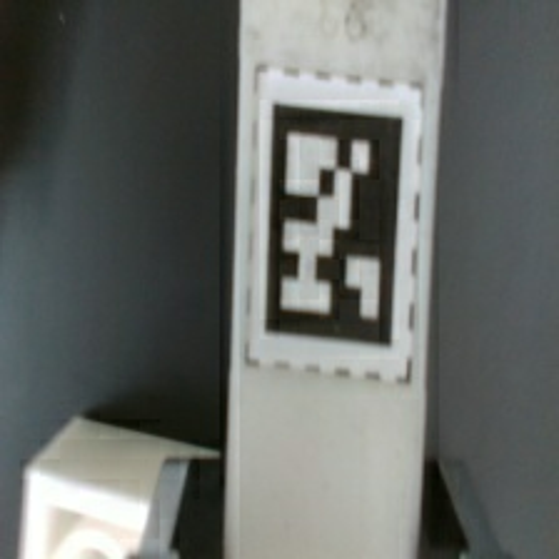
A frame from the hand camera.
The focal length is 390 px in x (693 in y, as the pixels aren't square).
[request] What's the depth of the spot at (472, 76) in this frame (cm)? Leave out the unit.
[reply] 15.1
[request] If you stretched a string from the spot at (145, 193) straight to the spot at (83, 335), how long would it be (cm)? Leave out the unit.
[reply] 4.2
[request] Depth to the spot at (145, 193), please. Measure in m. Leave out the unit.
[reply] 0.158
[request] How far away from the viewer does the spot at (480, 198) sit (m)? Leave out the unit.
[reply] 0.154
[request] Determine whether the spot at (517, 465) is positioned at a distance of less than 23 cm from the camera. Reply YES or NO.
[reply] YES
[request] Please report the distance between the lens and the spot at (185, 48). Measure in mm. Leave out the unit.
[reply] 154
